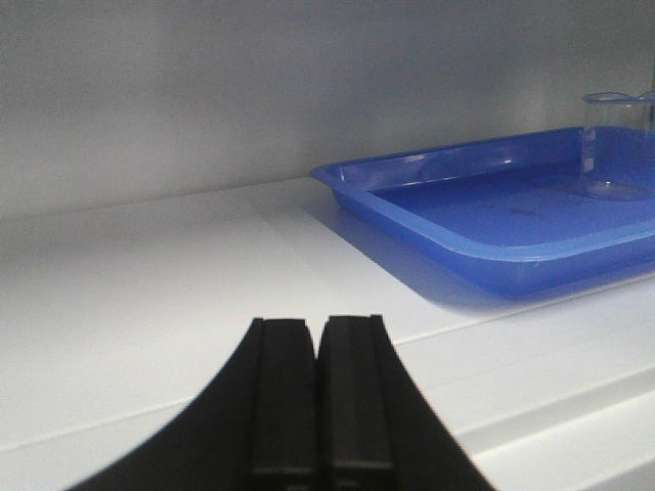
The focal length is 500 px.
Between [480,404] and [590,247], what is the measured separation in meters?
0.097

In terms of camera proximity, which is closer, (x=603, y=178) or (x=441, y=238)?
(x=441, y=238)

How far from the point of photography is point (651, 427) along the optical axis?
0.163 meters

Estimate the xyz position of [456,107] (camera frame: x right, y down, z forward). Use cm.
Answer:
(16.9, -13.9, 61.0)

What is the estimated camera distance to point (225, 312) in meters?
0.262

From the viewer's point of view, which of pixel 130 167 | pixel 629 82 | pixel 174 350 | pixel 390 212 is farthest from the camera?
pixel 629 82

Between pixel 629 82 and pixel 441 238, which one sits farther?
pixel 629 82

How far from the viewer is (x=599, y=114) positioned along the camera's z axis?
1.243 feet

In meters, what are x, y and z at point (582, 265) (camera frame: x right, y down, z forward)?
(0.128, 0.020, 0.244)

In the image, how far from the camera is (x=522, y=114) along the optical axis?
0.644 m

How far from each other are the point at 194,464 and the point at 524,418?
0.442ft

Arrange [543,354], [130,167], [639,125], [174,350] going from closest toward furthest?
[543,354]
[174,350]
[639,125]
[130,167]

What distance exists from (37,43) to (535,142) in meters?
0.474

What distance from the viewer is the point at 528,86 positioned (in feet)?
2.086

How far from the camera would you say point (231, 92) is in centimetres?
51.7

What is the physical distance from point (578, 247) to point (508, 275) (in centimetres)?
3.2

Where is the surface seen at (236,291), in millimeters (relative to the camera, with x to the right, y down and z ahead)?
(-45, 39, 287)

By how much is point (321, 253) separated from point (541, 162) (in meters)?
0.292

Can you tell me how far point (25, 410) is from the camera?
0.194m

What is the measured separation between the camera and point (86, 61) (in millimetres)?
465

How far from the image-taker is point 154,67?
486mm

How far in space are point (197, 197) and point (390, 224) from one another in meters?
0.245
